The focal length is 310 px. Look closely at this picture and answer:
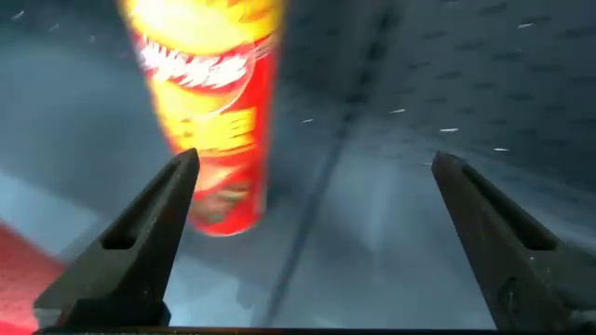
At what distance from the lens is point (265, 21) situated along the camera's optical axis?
0.129 metres

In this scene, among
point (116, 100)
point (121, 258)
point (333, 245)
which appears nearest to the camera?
point (121, 258)

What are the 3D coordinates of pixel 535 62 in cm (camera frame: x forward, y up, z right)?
(20.2, 7.3, 15.7)

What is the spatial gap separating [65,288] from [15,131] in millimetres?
347

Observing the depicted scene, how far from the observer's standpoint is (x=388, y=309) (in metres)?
0.237

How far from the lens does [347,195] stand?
29.4cm

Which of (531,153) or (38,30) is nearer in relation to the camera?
(531,153)

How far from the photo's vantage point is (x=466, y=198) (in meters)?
0.100

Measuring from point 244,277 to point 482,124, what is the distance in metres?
0.224

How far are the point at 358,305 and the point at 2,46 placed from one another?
0.508 meters

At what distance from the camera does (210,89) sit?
0.454 ft

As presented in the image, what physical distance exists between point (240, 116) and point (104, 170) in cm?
20.5

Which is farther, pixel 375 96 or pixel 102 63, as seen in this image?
pixel 102 63

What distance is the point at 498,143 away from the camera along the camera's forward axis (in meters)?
0.250

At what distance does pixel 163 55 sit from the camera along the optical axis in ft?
0.414

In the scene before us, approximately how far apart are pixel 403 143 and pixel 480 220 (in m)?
0.194

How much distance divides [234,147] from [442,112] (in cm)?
17.3

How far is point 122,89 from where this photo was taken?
36.0cm

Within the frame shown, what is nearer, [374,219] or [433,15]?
[433,15]

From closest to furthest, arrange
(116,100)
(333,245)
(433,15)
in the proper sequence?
(433,15)
(333,245)
(116,100)

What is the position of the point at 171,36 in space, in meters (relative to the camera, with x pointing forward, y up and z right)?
(0.118, 0.053, -0.050)

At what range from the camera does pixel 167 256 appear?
92 millimetres

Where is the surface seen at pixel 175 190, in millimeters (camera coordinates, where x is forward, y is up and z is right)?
(99, -6, -40)
